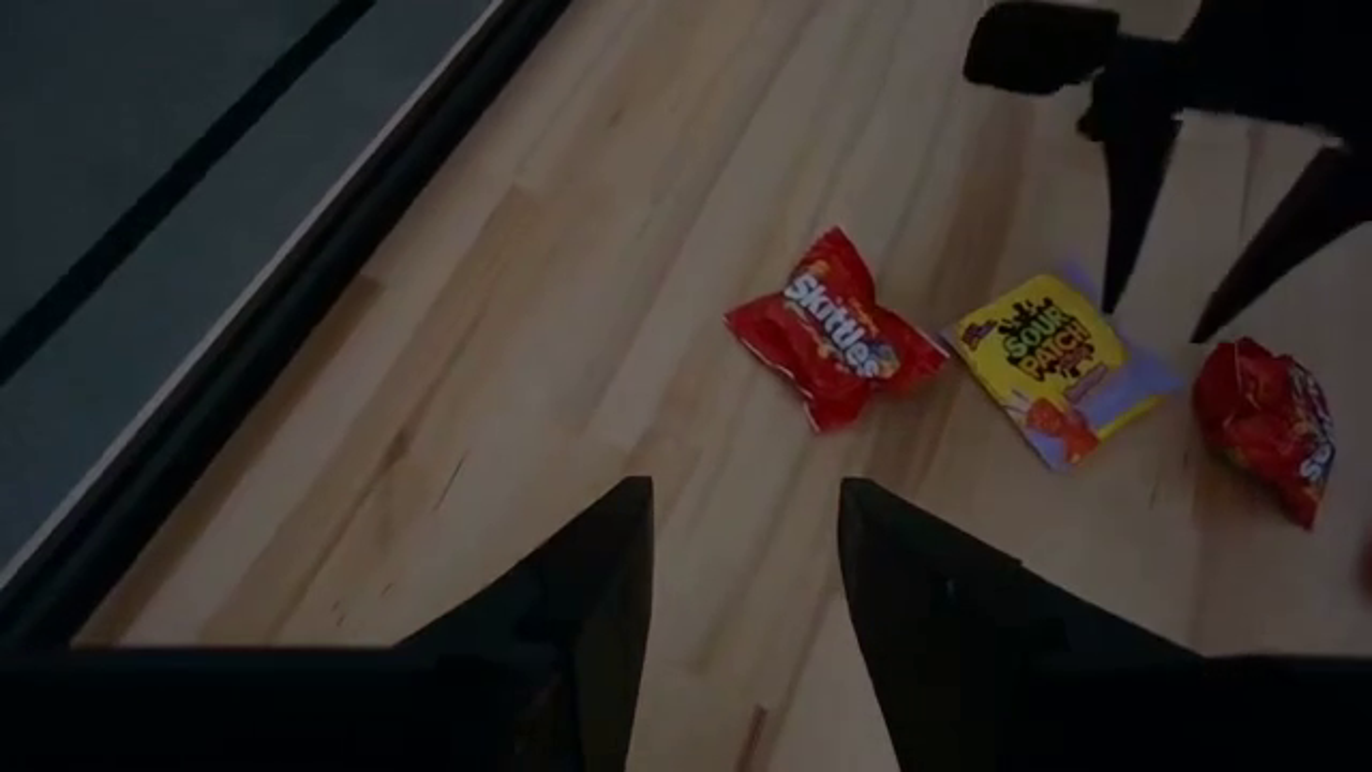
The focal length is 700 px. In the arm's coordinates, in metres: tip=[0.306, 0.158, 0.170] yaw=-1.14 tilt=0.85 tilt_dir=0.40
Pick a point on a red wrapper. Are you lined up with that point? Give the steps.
Red wrapper: pixel (1259, 406)
Going straight down, the gripper lands at: (704, 660)
Offset right in the image ≈ 0.235 m
Offset up in the image ≈ 0.099 m
Image right, in the arm's axes = (cos(yaw), sin(yaw)) = (cos(-1.14), sin(-1.14)) = (0.418, -0.909)
Image up, in the arm's axes = (-sin(yaw), cos(yaw)) = (0.909, 0.418)
Move = offset right × image right + offset up × image up = 0.235 × (0.418, -0.909) + 0.099 × (0.909, 0.418) = (0.188, -0.172) m
New position = tip + move = (0.306, 0.158) + (0.188, -0.172) = (0.494, -0.014) m
Length of the move = √(0.188² + (-0.172)²) = 0.255 m
Lined up (within 0.02 m)? 0.255 ≥ 0.02, so no
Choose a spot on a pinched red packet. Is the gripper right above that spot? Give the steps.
Pinched red packet: pixel (841, 346)
Going straight down, the gripper lands at: (704, 660)
Offset right in the image ≈ 0.059 m
Offset up in the image ≈ 0.127 m
Image right, in the arm's axes = (cos(yaw), sin(yaw)) = (cos(-1.14), sin(-1.14)) = (0.418, -0.909)
Image up, in the arm's axes = (-sin(yaw), cos(yaw)) = (0.909, 0.418)
Move = offset right × image right + offset up × image up = 0.059 × (0.418, -0.909) + 0.127 × (0.909, 0.418) = (0.140, -0.001) m
New position = tip + move = (0.306, 0.158) + (0.140, -0.001) = (0.446, 0.157) m
Length of the move = √(0.140² + (-0.001)²) = 0.140 m
Lined up (within 0.02 m)? 0.140 ≥ 0.02, so no
